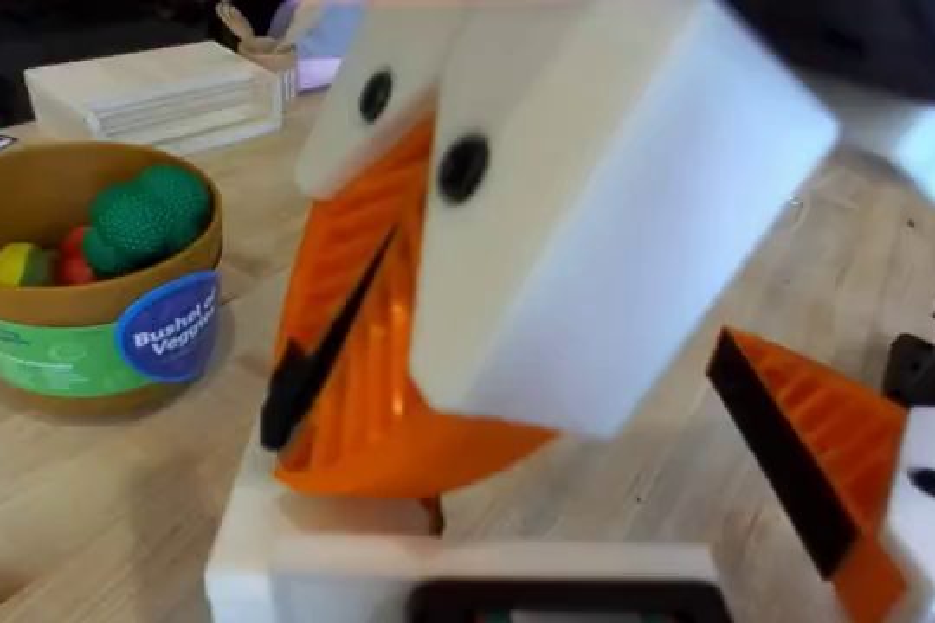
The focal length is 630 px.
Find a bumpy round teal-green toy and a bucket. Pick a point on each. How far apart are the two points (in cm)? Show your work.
Bumpy round teal-green toy: at (149, 210), depth: about 32.0 cm
Bucket: at (42, 338), depth: about 29.1 cm
Offset in the image plane: about 7.4 cm
Depth offset = 32.0 - 29.1 = 2.9 cm
Distance = sqrt(offset in the image plane^2 + depth offset^2) = sqrt(7.4^2 + 2.9^2) = 7.9 cm
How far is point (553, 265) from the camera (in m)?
0.089
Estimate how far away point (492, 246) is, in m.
0.095
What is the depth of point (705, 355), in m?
0.454
